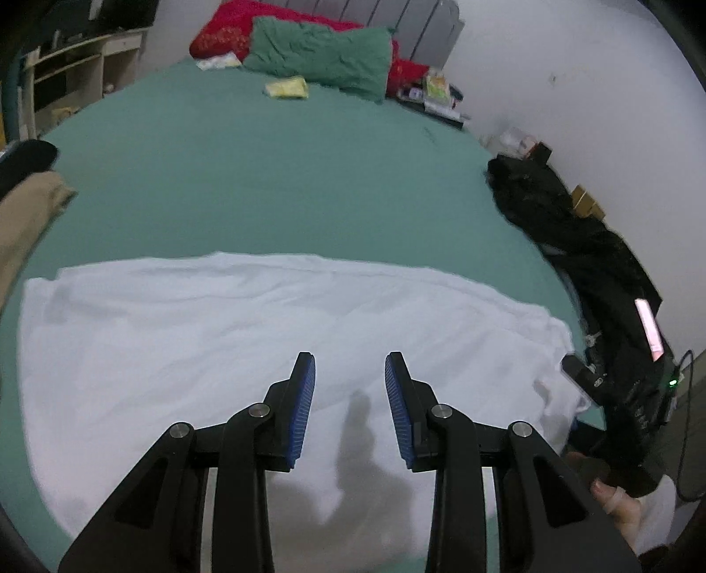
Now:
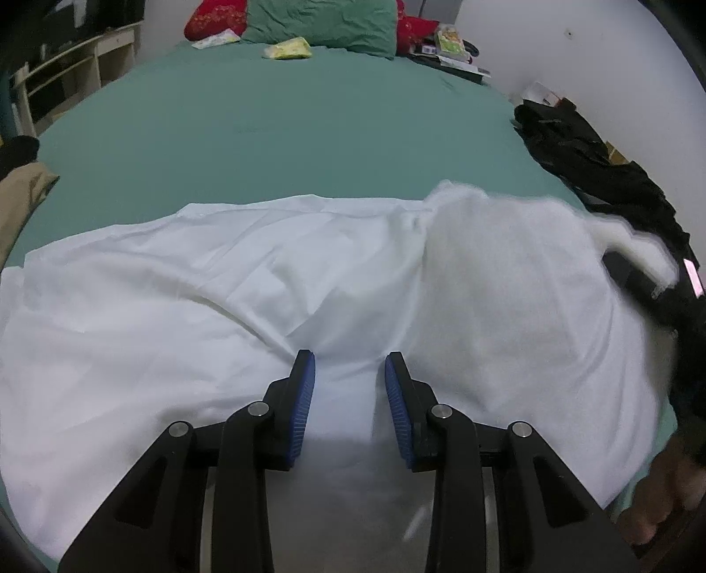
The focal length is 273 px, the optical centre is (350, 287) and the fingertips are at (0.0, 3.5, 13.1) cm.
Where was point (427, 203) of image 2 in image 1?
[412, 268]
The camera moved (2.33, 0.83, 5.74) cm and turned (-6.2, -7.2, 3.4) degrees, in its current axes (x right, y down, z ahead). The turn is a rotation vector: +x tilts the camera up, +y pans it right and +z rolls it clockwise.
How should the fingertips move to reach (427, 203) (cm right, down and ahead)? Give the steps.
In image 1: (412, 268)
Lens distortion: too large to triangulate
Estimated depth: about 19.5 cm
Right of the camera: about 5.8 cm
Down from the camera: about -6.4 cm
From the fingertips = (right, down, depth) - fingertips = (5.8, -6.4, 19.5) - (0.0, 3.5, 13.1) = (5.8, -9.9, 6.4) cm
Between the fingers? no
